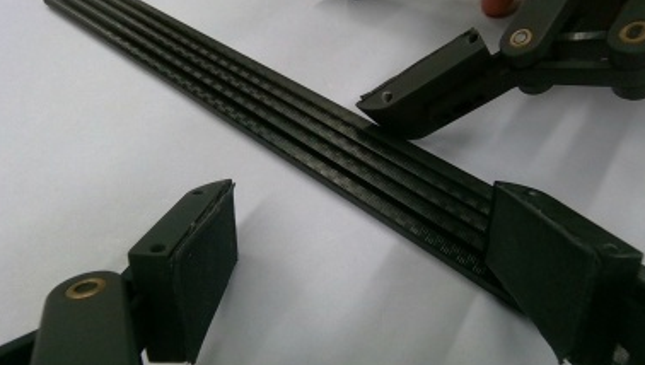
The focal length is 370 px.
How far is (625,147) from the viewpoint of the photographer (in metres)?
0.135

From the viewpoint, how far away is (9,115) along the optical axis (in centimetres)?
12.5

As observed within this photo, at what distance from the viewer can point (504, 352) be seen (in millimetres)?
96

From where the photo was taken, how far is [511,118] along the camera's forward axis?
0.139m

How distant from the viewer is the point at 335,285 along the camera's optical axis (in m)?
0.103

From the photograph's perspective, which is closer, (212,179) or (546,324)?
(546,324)

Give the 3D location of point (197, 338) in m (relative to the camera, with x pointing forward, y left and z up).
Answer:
(0.066, 0.022, -0.028)

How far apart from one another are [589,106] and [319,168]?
11.3 centimetres

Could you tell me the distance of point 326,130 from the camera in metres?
0.126

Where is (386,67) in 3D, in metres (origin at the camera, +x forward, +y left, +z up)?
(0.149, -0.026, 0.046)

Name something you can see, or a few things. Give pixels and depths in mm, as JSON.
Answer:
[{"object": "rods", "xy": [307, 133], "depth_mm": 125}]

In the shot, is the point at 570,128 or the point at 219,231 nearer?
the point at 219,231

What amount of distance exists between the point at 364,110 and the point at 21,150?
0.109 meters

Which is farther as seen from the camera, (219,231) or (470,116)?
(470,116)

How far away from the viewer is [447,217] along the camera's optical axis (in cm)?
11.2

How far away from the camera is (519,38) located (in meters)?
0.090

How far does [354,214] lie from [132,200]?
2.64 inches

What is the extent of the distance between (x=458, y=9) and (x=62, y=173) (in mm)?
172
